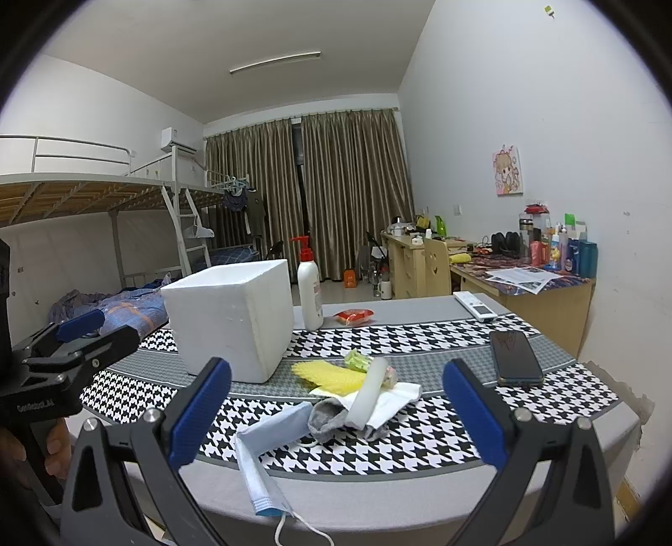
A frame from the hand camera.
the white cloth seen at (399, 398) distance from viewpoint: 28.7 cm
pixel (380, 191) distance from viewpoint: 376.7 cm
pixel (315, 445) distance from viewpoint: 24.1 cm
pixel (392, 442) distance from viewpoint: 23.6 cm
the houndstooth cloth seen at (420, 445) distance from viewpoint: 22.4 cm
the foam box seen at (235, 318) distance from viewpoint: 33.6 cm
